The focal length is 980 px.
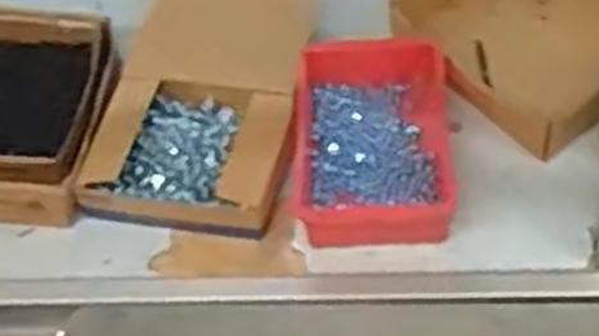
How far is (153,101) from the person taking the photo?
916 mm

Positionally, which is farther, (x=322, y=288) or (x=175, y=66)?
(x=175, y=66)

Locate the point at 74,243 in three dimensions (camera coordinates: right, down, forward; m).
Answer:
(-0.195, 0.065, 0.875)

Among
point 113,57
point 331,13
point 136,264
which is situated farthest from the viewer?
point 331,13

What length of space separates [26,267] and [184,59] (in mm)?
236

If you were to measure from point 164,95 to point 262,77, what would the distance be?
93mm

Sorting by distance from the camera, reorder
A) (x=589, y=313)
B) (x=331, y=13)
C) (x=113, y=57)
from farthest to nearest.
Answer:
(x=331, y=13)
(x=113, y=57)
(x=589, y=313)

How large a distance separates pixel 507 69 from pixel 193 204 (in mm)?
348

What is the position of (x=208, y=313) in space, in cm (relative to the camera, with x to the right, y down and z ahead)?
(-7.5, 11.9, 82.2)

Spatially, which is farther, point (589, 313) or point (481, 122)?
point (481, 122)

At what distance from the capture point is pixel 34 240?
34.84 inches

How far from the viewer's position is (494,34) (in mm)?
973

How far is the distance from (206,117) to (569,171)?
0.334 meters

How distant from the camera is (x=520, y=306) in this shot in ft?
2.582

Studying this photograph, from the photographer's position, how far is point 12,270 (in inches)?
34.67

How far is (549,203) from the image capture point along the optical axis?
844 mm

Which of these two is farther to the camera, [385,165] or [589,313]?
[385,165]

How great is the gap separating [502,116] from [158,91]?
1.043 ft

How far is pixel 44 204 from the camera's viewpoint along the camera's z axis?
879mm

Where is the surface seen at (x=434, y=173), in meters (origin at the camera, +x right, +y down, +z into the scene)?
(0.118, 0.004, 0.853)

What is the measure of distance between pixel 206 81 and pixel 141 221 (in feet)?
0.481

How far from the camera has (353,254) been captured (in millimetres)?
823

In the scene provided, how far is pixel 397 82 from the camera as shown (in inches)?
36.74
